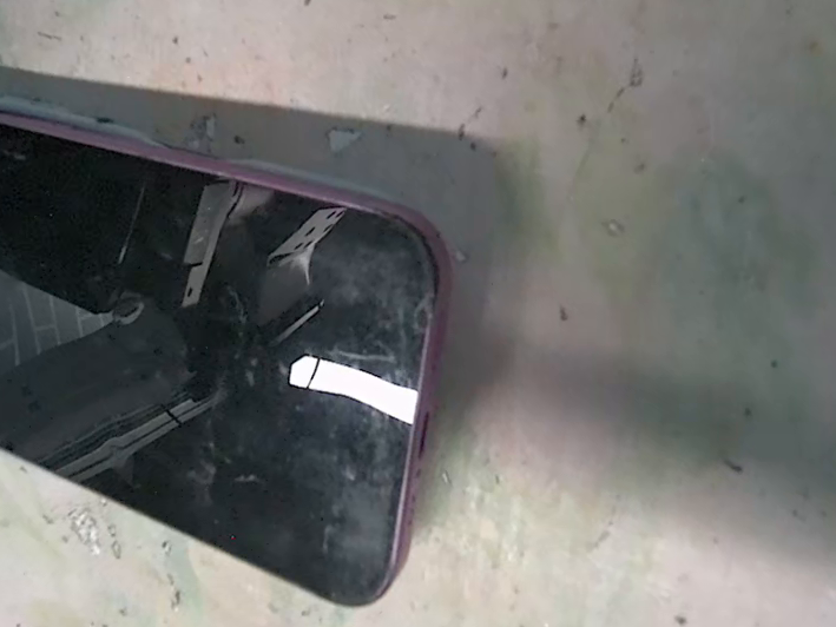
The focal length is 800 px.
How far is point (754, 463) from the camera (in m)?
0.136
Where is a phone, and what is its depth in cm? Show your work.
Pixel: (165, 317)
Endpoints: (84, 485), (171, 147)
Size in pixels = √((171 - 84)² + (485 - 147)²) = 349 px
Actual size ≈ 7.2 cm
Depth = focal length · actual size / size in pixels = 800 · 7.2 / 349 = 16.5 cm
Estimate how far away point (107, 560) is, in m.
0.191
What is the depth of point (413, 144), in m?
0.150
